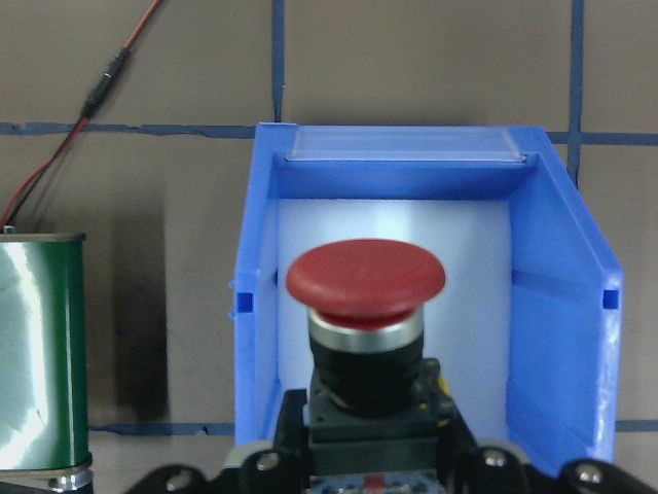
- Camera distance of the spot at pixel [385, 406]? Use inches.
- It's about 5.2 in away.
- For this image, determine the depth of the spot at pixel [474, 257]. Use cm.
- The spot at pixel [474, 257] sits about 35.8 cm away.
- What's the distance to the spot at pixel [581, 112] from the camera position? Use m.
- Depth: 0.382 m.
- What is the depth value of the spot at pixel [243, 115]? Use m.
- Around 0.374 m.
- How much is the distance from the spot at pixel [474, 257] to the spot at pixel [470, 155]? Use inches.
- roughly 3.2 in
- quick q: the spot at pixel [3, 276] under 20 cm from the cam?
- no
